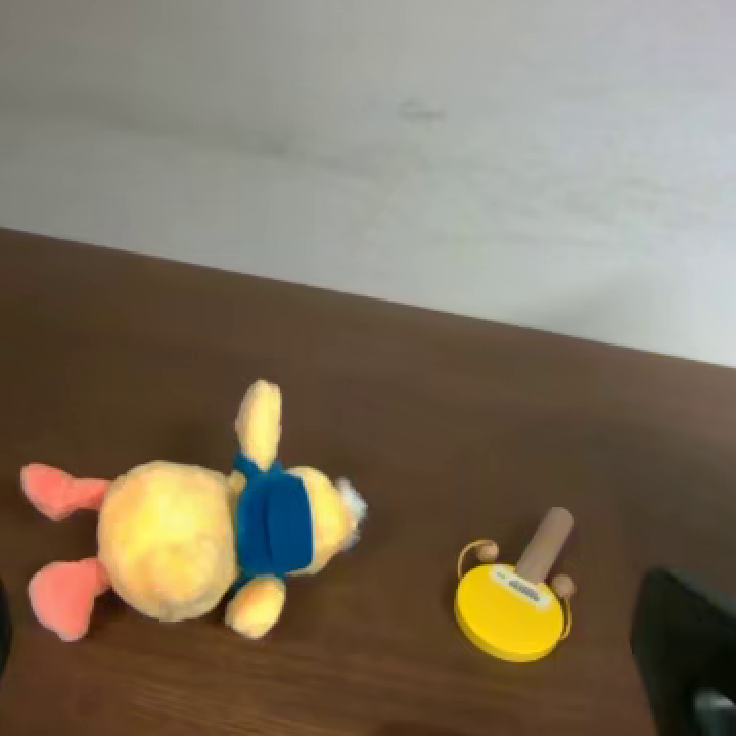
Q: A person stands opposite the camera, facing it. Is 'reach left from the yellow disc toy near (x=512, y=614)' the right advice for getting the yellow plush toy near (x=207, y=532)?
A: No
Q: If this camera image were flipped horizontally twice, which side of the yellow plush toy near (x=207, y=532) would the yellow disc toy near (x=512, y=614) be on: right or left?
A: Right
